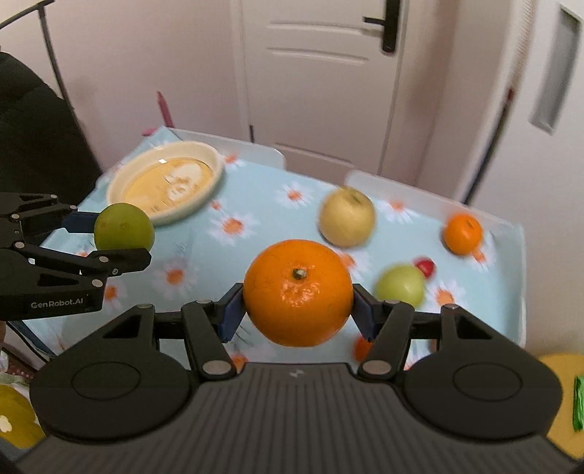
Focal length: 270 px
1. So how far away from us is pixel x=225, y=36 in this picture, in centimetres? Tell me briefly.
Pixel x=225, y=36 lies at roughly 109.9 cm from the camera.
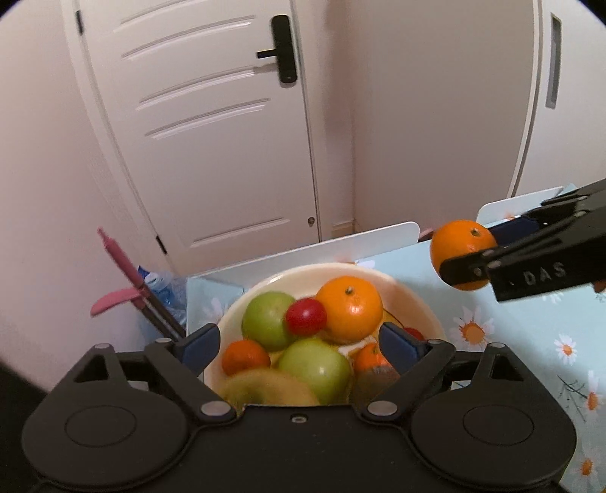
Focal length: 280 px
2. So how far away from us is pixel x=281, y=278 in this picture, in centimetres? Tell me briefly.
Pixel x=281, y=278 lies at roughly 28.1 cm from the camera.
